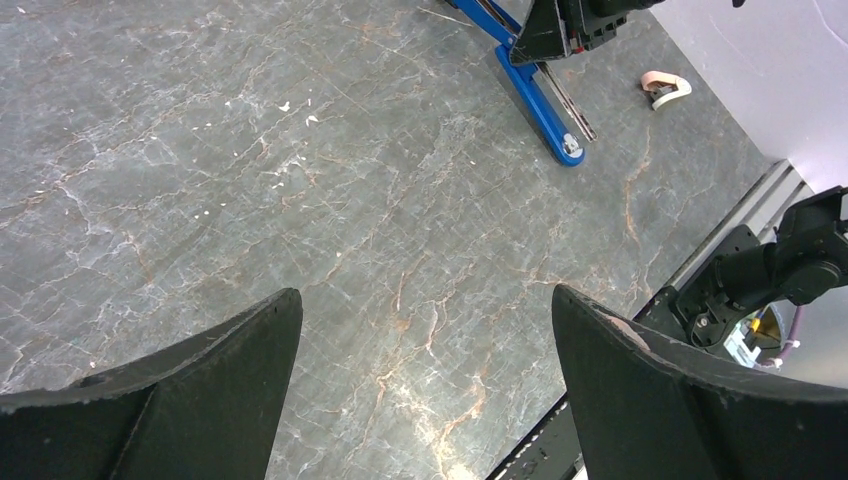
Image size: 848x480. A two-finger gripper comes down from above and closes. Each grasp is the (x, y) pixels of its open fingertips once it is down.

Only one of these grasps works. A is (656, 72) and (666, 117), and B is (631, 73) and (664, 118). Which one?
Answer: A

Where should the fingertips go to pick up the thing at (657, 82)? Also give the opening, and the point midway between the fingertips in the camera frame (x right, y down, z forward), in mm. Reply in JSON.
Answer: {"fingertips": [[637, 70], [680, 111]], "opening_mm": 82, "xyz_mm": [313, -206, 589]}

